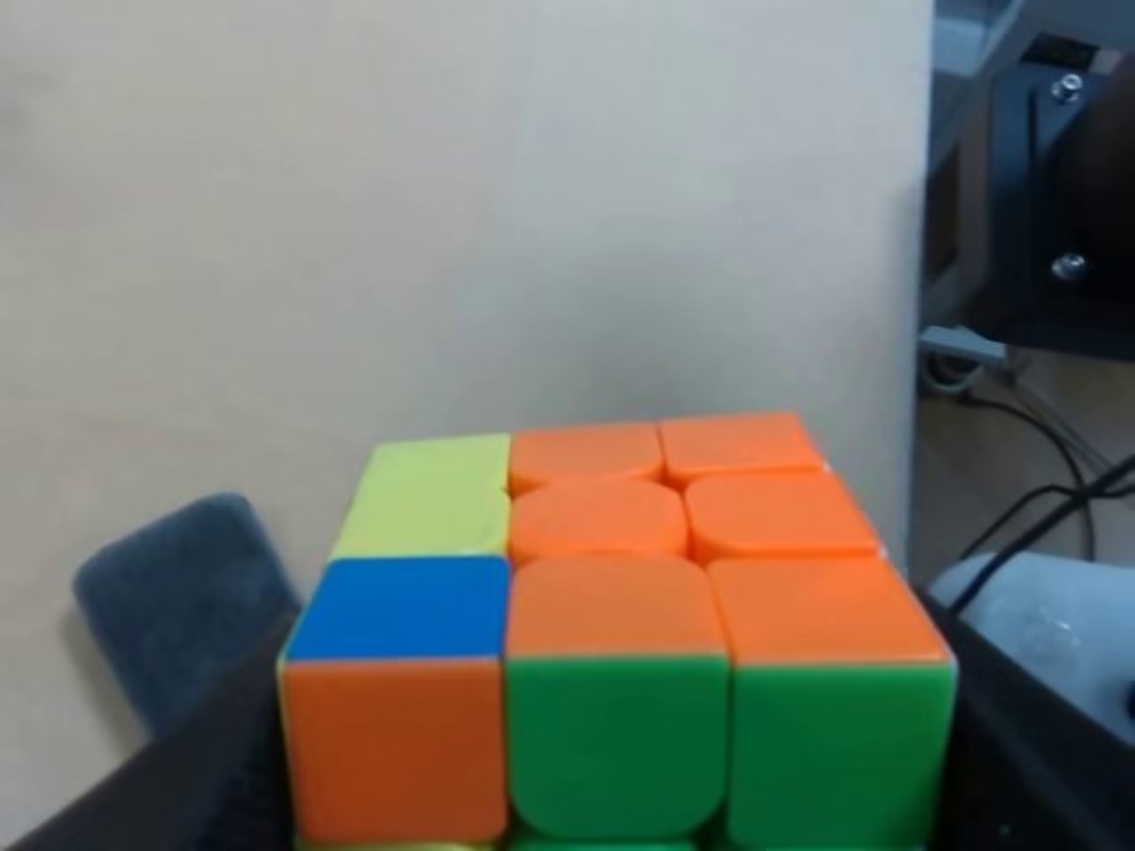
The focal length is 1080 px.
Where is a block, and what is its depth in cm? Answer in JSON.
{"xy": [616, 660], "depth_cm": 8.5}
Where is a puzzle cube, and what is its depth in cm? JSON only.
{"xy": [616, 451], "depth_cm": 12.3}
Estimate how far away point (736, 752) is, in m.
0.088
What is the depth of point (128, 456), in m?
0.351
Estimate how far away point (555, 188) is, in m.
0.397
